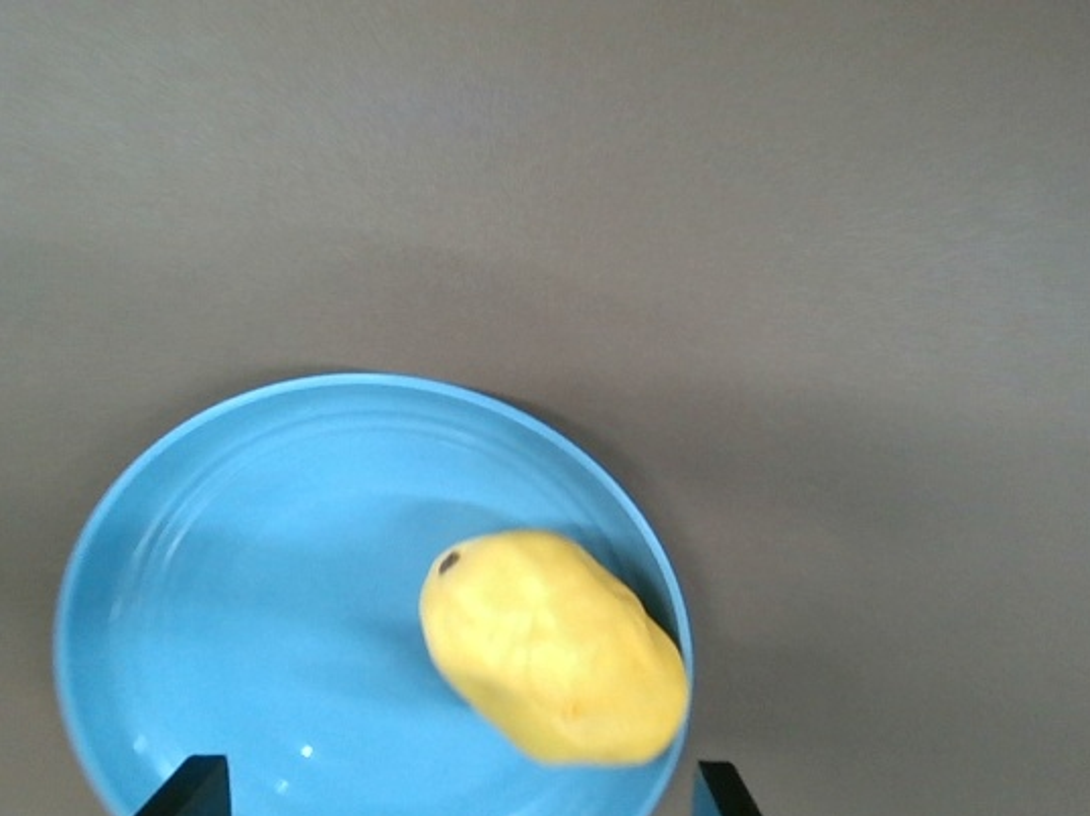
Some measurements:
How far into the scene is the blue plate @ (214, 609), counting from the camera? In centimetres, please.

25.7 centimetres or so.

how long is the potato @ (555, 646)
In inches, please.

It comes to about 3.4 inches.

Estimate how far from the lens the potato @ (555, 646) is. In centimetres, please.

Close to 21.1 centimetres.

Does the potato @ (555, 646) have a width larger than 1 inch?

Yes

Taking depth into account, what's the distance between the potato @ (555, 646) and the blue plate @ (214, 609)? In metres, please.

I'd say 0.119 metres.

